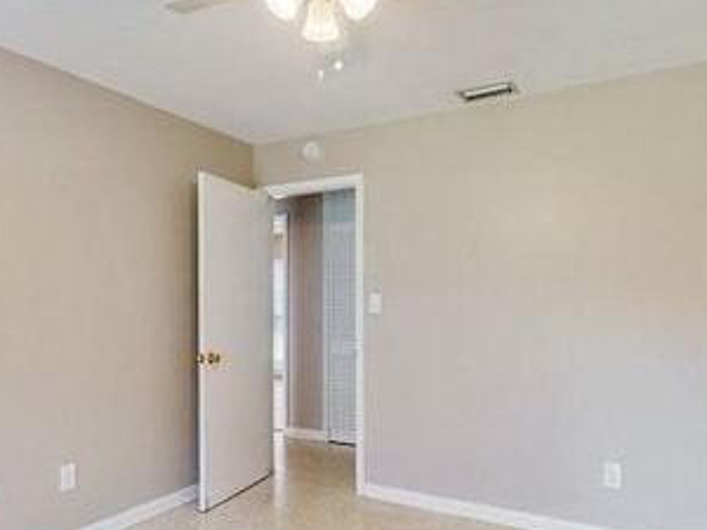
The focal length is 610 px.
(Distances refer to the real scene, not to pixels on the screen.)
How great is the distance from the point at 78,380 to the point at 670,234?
2.85m

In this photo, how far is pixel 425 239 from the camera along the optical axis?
3.52 metres

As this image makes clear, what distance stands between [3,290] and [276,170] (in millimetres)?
1935

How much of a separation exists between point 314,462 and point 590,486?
208 centimetres

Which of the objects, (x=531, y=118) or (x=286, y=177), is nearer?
(x=531, y=118)

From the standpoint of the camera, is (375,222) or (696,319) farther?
(375,222)

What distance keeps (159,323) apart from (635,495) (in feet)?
8.40

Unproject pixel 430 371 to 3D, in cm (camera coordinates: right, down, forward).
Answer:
(43, 61, 346)

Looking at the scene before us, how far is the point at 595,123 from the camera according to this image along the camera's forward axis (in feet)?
10.1

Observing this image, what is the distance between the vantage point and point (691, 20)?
96.5 inches

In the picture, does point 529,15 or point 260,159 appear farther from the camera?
point 260,159

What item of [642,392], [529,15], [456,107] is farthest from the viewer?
[456,107]

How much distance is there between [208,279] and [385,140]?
4.32 ft

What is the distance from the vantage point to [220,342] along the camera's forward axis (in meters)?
3.48

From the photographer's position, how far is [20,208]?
263 cm

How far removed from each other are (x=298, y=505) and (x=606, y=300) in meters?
2.00

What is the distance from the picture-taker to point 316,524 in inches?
123

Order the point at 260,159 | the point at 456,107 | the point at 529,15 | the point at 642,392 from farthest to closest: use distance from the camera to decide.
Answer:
the point at 260,159
the point at 456,107
the point at 642,392
the point at 529,15

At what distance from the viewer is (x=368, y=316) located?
12.0ft

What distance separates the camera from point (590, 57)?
2791 millimetres

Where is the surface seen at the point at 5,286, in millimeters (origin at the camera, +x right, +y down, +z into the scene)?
(-1497, 96, 2553)

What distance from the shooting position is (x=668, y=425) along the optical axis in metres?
2.82

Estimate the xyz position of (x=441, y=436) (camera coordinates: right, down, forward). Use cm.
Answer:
(49, 97, 339)
